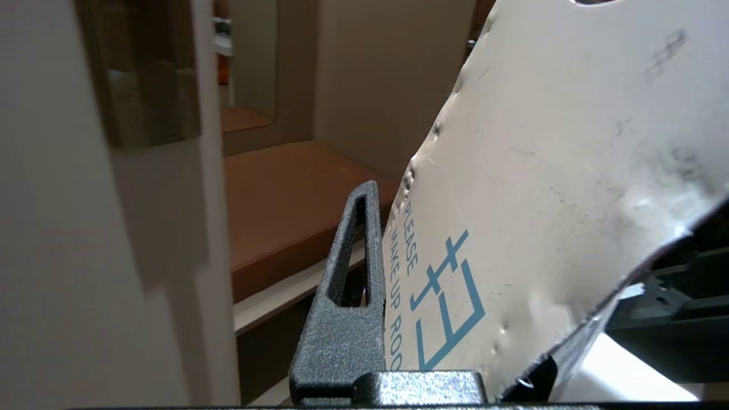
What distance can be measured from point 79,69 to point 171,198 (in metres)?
0.14

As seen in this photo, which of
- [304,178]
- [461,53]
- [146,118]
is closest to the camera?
[146,118]

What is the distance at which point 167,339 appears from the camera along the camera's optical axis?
45.2cm

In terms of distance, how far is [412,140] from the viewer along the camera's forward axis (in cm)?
100.5

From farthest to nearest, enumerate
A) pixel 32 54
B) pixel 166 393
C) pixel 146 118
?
pixel 166 393 > pixel 146 118 > pixel 32 54

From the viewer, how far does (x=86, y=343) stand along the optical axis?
37.4cm

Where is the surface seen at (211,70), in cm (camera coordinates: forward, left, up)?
(35.9, 14.7, 13.6)

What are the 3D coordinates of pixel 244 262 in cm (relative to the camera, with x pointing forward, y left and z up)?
(70.6, 22.6, -9.7)

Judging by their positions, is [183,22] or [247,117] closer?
[183,22]

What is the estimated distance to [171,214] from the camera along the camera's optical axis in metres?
0.39

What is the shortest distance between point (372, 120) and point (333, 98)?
0.17m

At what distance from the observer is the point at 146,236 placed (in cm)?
37.4

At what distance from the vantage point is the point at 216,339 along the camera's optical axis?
0.52 meters

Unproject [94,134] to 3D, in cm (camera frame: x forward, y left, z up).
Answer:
(30.2, 21.8, 6.3)

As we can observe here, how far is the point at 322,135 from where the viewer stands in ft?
4.10

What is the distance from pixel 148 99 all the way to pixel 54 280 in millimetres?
180

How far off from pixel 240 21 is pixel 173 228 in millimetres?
1000

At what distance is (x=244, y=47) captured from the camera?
1177mm

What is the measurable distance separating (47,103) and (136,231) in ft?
0.45

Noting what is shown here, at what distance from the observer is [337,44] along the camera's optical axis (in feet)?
3.54

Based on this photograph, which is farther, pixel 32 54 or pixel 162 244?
pixel 162 244

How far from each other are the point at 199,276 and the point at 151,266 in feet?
0.22

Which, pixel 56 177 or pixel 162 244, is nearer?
pixel 56 177
